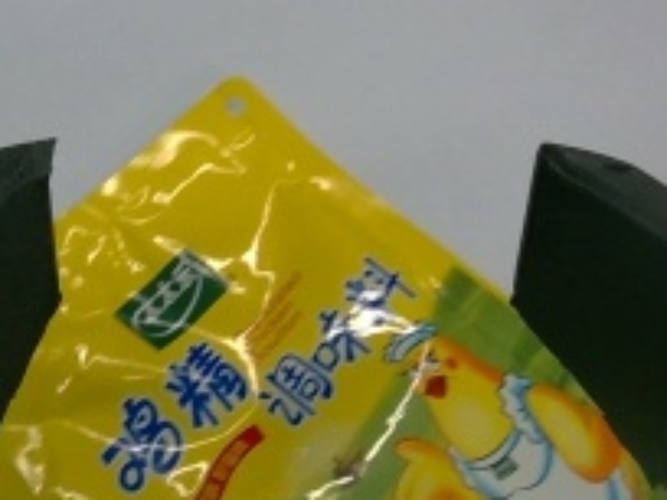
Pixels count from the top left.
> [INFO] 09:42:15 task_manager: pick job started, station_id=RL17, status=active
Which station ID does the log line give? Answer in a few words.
Station RL17
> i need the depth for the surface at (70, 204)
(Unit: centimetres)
23.1 cm
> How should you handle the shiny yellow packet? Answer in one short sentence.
Grip it gently but securely so the thin, flexible packaging doesn't tear or slip.
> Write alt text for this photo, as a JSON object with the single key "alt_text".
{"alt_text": "A shiny yellow packet with blue Chinese lettering and a cartoon chicken, seen between two dark gripper jaws against a plain grey background."}
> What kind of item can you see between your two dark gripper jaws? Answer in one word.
Bag
